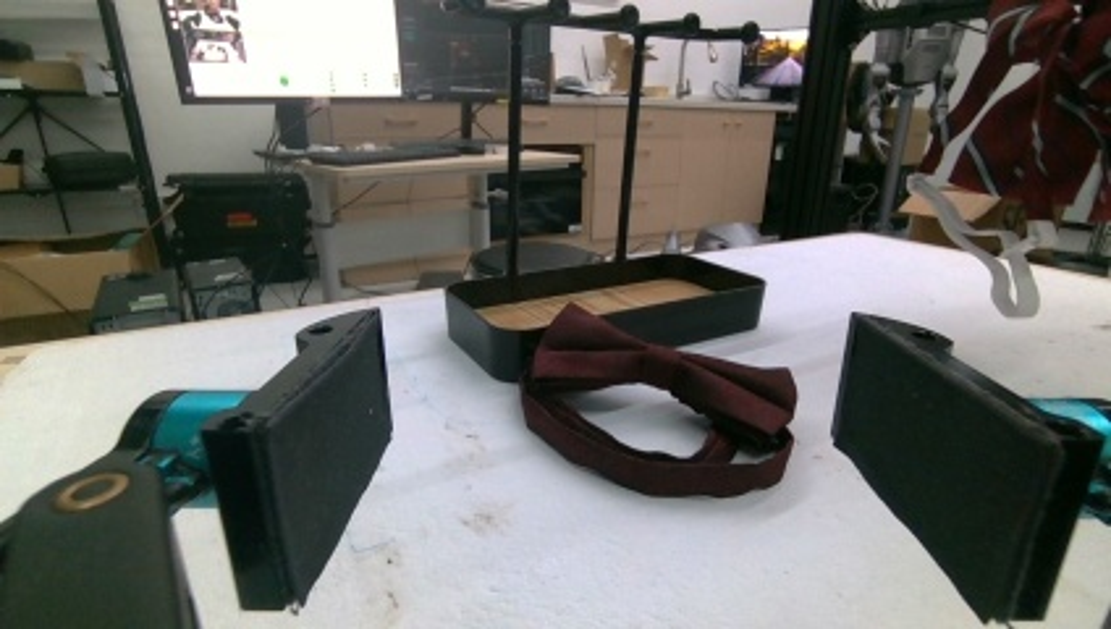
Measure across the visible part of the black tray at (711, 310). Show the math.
Real span ≈ 19.8 cm
Opposite edges: (452, 336), (761, 294)
Apparent span = √((761 - 452)² + (336 - 294)²) = 312 px
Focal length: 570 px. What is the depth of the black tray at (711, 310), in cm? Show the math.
Distance = focal length × real span / apparent span = 570 × 19.8 / 312 = 36.2 cm
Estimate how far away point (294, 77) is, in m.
1.51
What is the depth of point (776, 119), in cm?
318.8
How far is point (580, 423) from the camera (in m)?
0.24
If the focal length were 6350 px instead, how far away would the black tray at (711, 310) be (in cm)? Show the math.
Distance = focal length × real span / apparent span = 6350 × 19.8 / 312 = 403.0 cm
